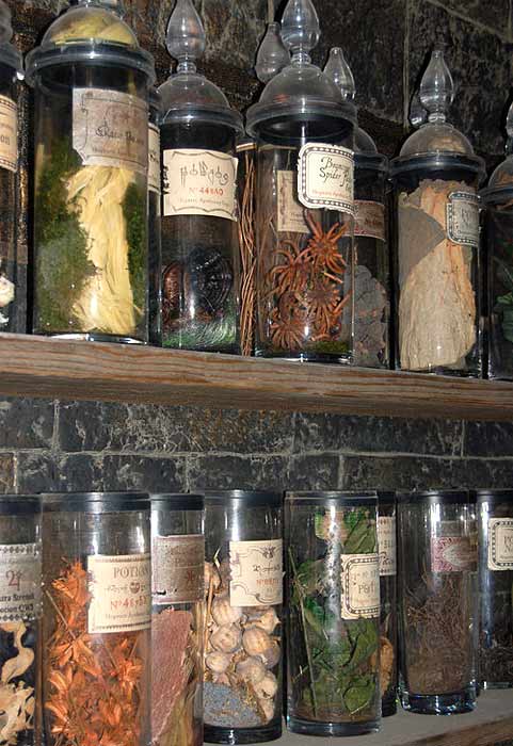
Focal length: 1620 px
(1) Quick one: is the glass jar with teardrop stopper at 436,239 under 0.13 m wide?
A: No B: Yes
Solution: B
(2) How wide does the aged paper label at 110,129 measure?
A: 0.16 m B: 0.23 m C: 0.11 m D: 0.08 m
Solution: D
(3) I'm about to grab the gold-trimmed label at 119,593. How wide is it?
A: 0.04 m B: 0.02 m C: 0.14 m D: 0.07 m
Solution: D
